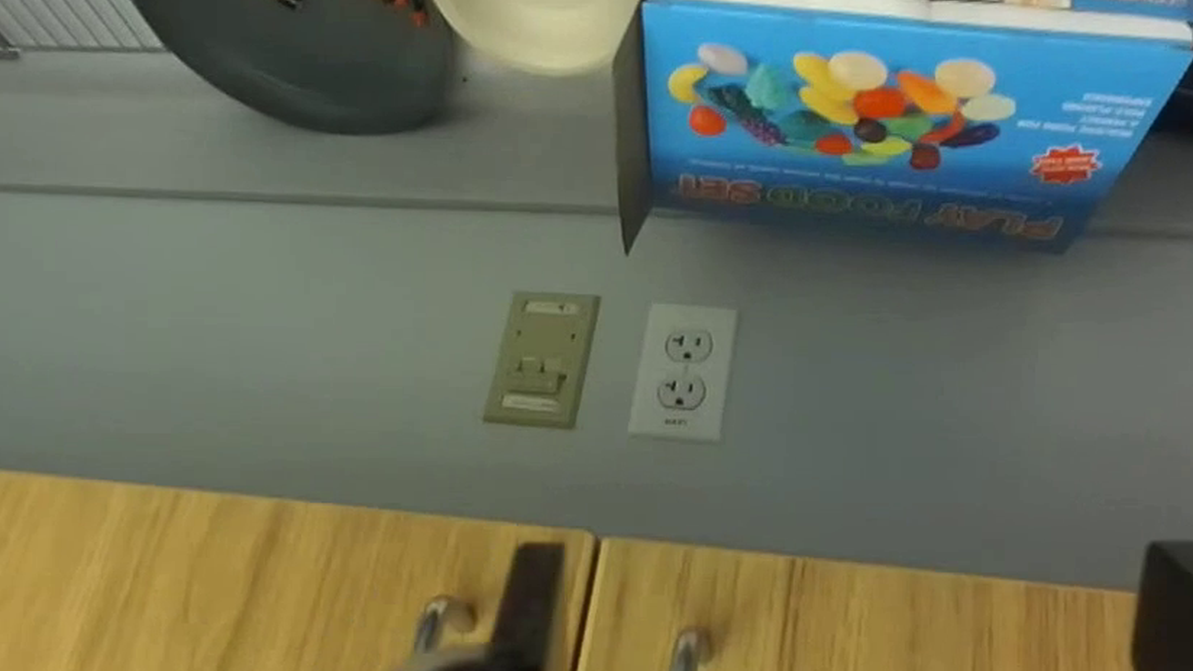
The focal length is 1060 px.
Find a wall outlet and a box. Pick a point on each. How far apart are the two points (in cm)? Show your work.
Wall outlet: at (682, 377), depth ≈ 78.2 cm
Box: at (920, 94), depth ≈ 58.9 cm
Gap in the image plane ≈ 19.0 cm
Depth gap = 78.2 - 58.9 = 19.3 cm
Straight-line distance = sqrt(gap in the image plane^2 + depth gap^2) = sqrt(19.0^2 + 19.3^2) = 27.1 cm
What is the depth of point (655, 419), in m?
0.77
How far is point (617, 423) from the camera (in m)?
0.78
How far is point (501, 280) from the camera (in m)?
0.84
